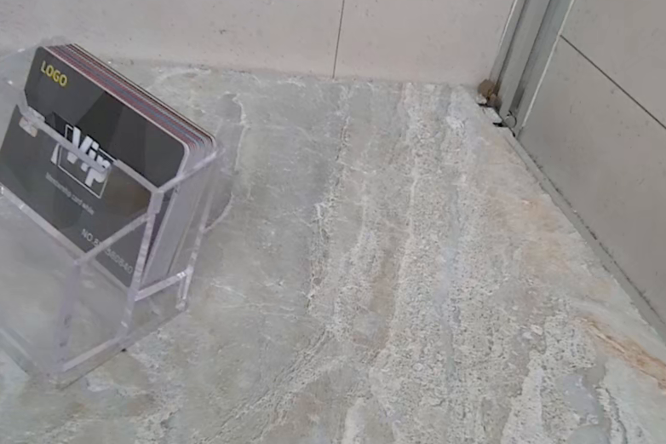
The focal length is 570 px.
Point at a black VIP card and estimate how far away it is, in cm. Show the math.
Position in the image: (68, 183)
Edge pixels: (36, 212), (117, 97)
Apparent size = √((117 − 36)² + (212 − 97)²) = 141 px
Actual size ≈ 5.8 cm
Distance = focal length × actual size / apparent size = 570 × 5.8 / 141 = 23.4 cm
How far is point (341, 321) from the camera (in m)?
0.262
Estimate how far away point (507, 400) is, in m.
0.252
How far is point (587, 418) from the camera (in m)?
0.254
